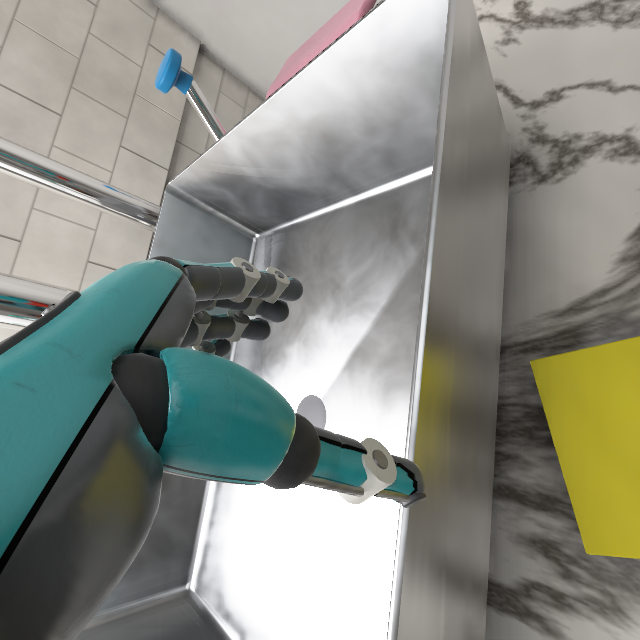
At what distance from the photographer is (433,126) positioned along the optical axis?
26.9 centimetres

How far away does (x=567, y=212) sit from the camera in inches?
8.97

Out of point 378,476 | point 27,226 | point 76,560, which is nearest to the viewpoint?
point 76,560

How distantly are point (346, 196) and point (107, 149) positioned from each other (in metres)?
0.773

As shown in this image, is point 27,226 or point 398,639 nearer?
point 398,639

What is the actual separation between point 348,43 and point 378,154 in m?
0.093

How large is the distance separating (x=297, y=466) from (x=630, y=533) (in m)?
0.172

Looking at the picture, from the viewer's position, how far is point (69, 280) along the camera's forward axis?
2.607ft

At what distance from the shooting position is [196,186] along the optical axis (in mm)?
429

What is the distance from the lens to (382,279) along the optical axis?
0.321 m

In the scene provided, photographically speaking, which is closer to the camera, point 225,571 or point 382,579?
point 382,579

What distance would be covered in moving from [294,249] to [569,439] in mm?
333

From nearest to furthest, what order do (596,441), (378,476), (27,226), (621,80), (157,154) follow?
(378,476) < (596,441) < (621,80) < (27,226) < (157,154)

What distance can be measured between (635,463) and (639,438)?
0.011 metres

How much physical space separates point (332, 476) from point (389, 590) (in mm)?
238

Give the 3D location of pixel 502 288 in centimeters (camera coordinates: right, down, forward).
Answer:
(12.1, -2.1, 23.7)

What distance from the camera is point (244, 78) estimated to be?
1.136m

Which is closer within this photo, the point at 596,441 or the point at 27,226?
the point at 596,441

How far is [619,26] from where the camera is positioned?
9.11 inches

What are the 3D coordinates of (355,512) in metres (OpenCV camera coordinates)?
(0.028, 0.153, 0.284)

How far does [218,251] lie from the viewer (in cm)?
47.5

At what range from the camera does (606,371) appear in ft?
0.557

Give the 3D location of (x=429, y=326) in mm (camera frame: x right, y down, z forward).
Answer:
(42, 2, 137)
